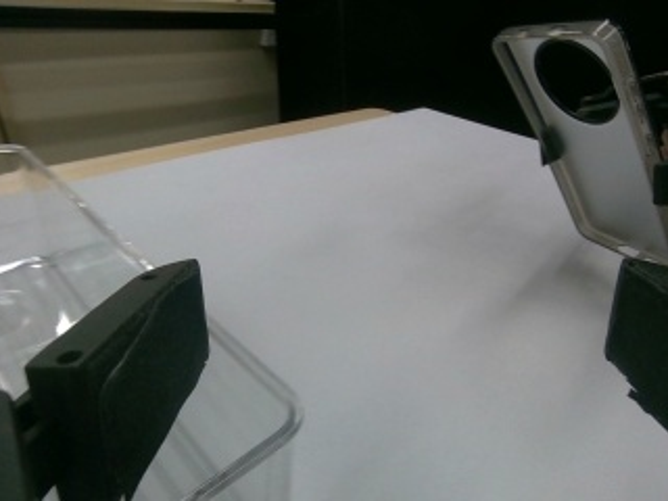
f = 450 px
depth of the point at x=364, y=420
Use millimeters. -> About 197 millimeters from the camera.
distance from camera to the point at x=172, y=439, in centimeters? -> It's roughly 18.3 centimeters from the lens.
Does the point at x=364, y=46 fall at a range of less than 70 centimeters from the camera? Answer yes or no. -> no
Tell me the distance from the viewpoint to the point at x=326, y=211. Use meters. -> 0.376 meters, roughly.
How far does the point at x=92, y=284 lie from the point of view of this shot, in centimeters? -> Roughly 22.9 centimeters.
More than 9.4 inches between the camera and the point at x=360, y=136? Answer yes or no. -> yes
